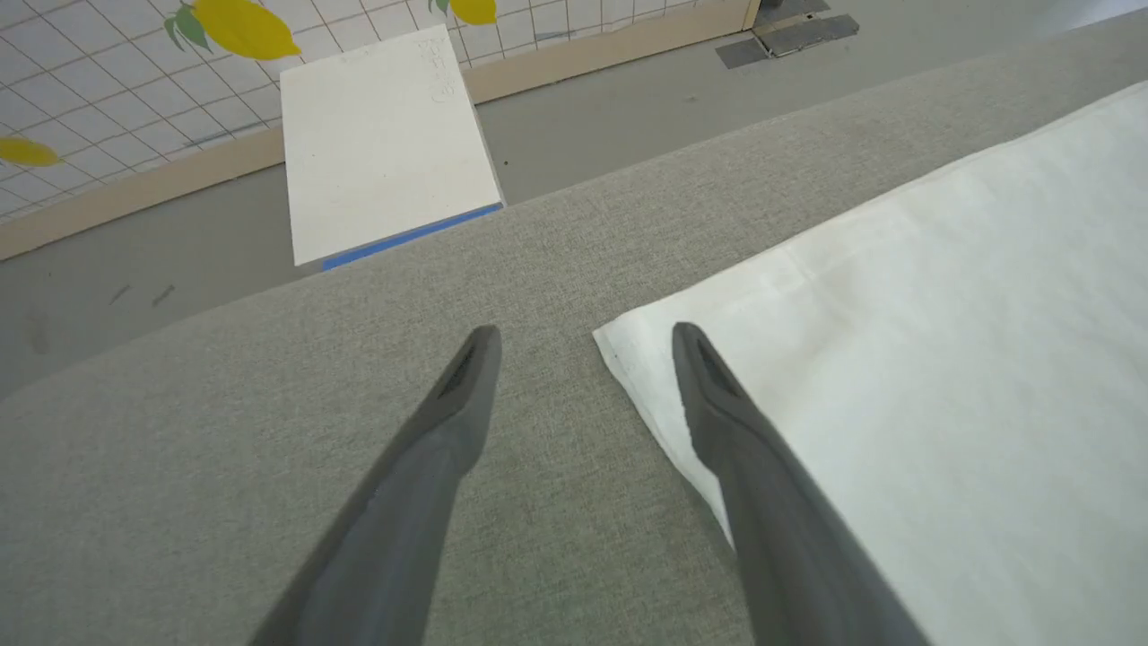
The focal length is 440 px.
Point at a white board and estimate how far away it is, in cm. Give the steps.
Position in the image: (387, 135)
Edge pixels: (286, 176), (475, 113)
Apparent span = √((475 - 286)² + (176 - 113)²) = 199 px
Real span ≈ 22.7 cm
Depth = focal length · real span / apparent span = 440 · 22.7 / 199 = 50.2 cm
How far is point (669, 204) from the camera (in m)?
0.200
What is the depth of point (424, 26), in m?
0.555
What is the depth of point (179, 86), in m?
0.518
